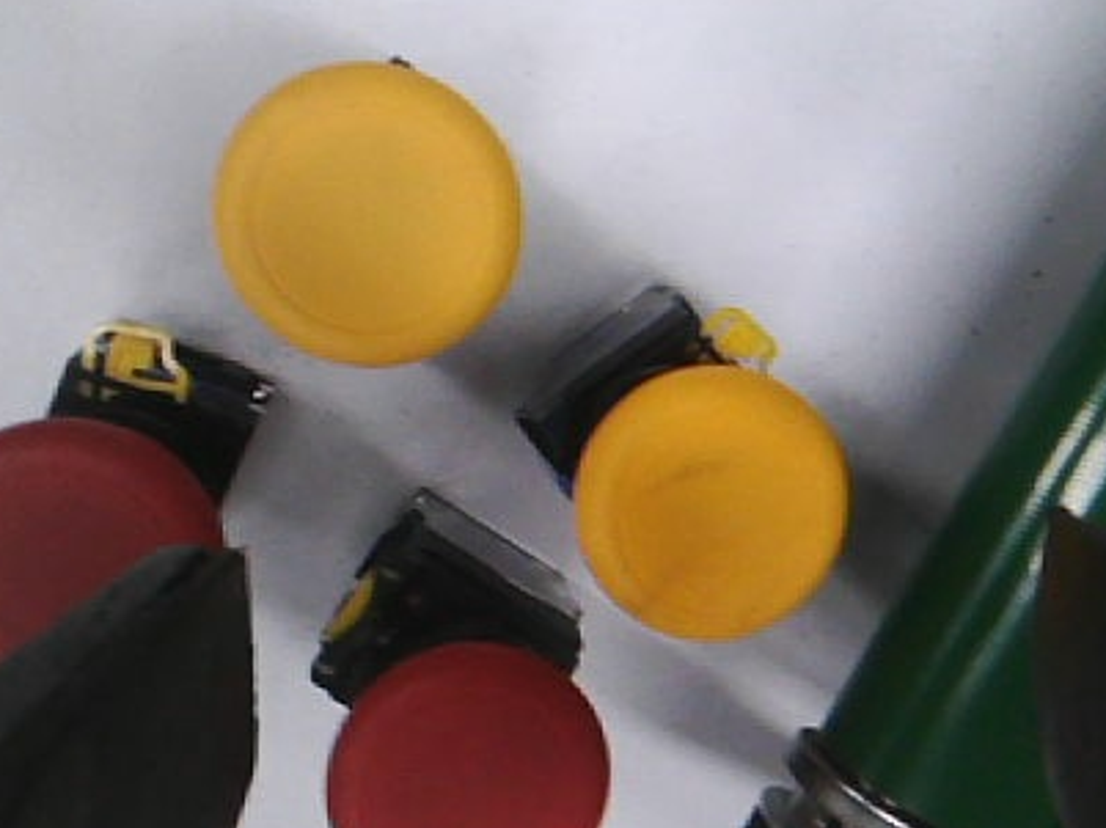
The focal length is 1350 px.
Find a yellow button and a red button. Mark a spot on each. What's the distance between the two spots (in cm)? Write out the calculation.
Yellow button: pixel (370, 221), depth ≈ 16.9 cm
Red button: pixel (45, 510), depth ≈ 17.0 cm
Offset in the image plane ≈ 5.4 cm
Depth offset = 17.0 - 16.9 = 0.1 cm
Straight-line distance = √(offset in the image plane² + depth offset²) = √(5.4² + 0.1²) = 5.4 cm
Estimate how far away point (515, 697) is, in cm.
18.3
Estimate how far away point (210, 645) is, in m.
0.10
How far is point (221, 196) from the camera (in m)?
0.17
